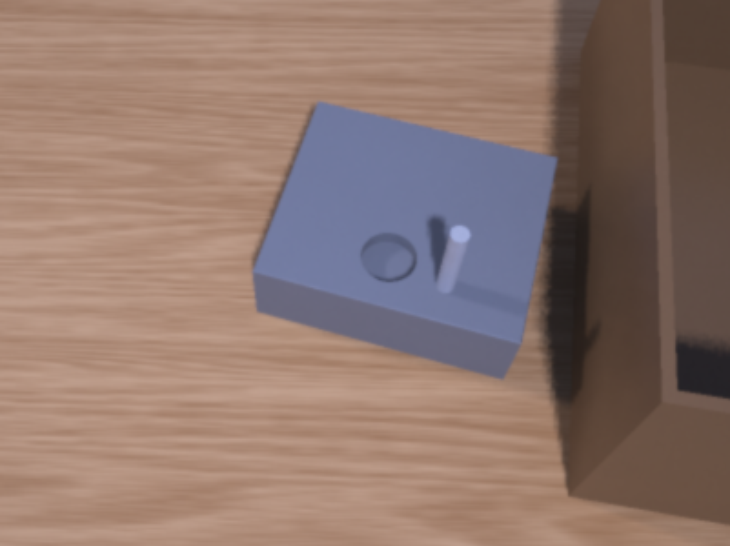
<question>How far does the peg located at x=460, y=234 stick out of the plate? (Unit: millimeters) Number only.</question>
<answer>33</answer>
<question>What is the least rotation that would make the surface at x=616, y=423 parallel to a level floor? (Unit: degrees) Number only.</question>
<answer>90</answer>
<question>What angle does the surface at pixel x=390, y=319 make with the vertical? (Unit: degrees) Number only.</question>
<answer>0</answer>
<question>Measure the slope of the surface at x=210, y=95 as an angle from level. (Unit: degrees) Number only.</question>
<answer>0</answer>
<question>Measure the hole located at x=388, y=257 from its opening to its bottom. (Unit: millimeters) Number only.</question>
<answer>6</answer>
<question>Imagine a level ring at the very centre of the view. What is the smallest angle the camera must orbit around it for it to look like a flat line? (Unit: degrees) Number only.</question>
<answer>61</answer>
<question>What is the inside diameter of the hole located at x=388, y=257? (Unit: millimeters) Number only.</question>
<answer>19</answer>
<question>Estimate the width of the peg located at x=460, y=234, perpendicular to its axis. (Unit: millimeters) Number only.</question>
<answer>6</answer>
